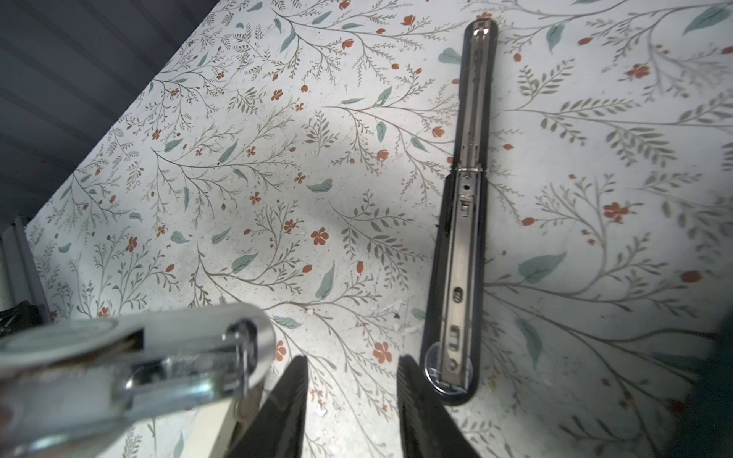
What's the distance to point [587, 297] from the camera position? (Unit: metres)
0.161 metres.

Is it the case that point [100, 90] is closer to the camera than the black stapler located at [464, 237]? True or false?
False.

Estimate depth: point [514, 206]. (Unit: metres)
0.193 metres.

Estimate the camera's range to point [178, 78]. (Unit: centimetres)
42.2 centimetres.

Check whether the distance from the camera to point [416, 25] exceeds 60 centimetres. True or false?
False.

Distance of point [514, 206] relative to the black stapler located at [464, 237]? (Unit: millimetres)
57 millimetres.

